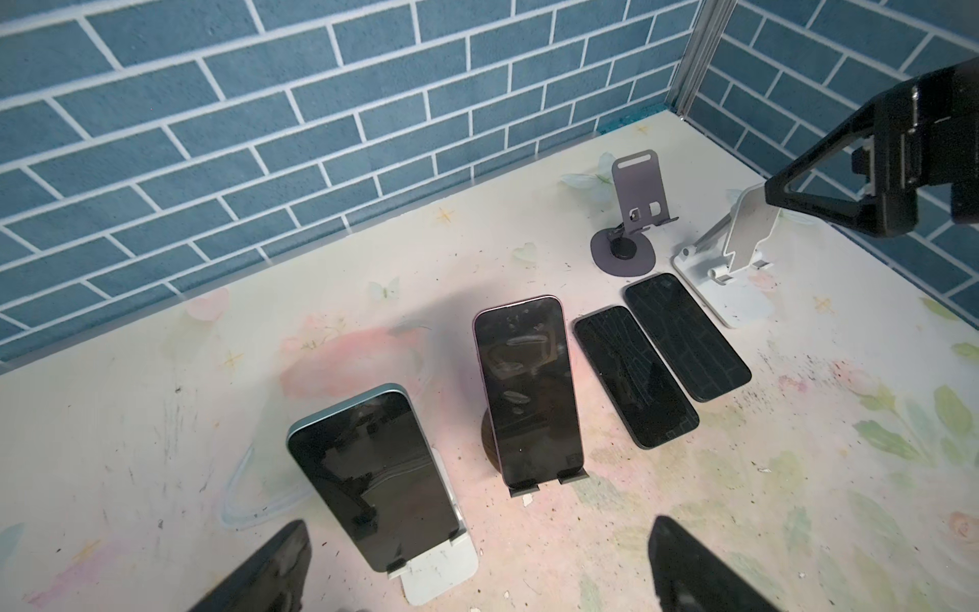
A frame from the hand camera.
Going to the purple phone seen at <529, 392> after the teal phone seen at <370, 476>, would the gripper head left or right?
right
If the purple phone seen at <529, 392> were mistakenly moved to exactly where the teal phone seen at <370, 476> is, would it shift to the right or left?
left
